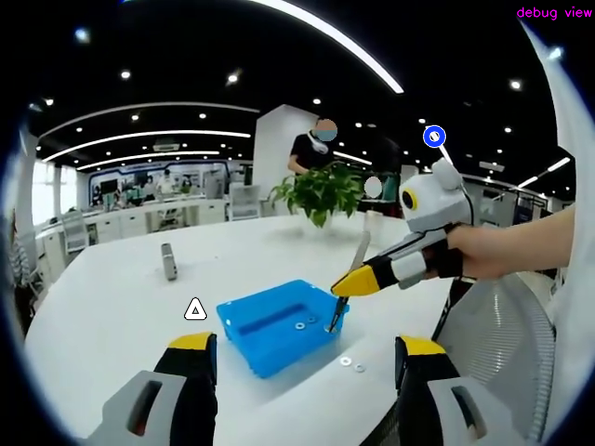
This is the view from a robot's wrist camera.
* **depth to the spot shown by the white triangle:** 32.1 centimetres
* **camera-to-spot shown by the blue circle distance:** 299.6 centimetres
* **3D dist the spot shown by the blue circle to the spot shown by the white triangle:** 454.4 centimetres
